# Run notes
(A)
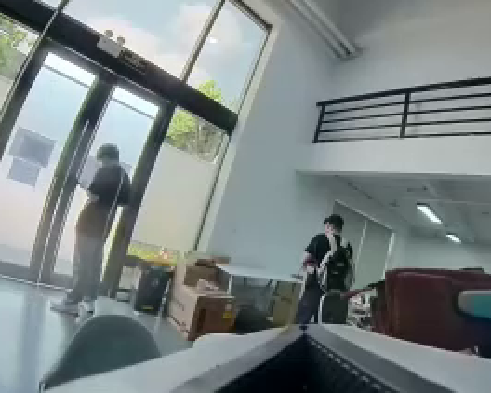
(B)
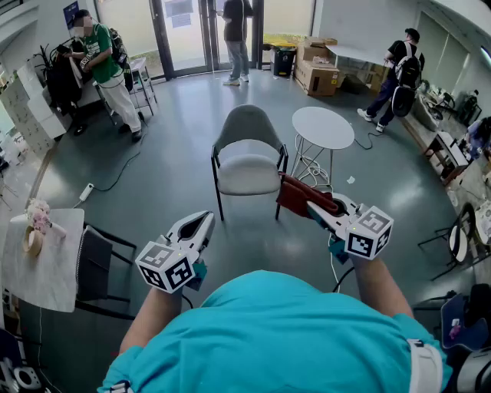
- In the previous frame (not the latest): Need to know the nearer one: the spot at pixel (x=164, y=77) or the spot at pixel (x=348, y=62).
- The spot at pixel (x=164, y=77).
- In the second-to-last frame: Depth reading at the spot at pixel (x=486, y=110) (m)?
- 2.33 meters.
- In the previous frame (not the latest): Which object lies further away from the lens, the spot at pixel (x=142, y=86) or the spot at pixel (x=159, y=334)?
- The spot at pixel (x=142, y=86).
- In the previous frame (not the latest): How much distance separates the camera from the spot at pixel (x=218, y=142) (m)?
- 3.81 meters.
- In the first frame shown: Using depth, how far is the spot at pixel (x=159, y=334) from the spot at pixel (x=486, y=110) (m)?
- 4.18 meters.
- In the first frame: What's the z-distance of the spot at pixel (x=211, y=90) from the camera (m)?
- 3.66 meters.
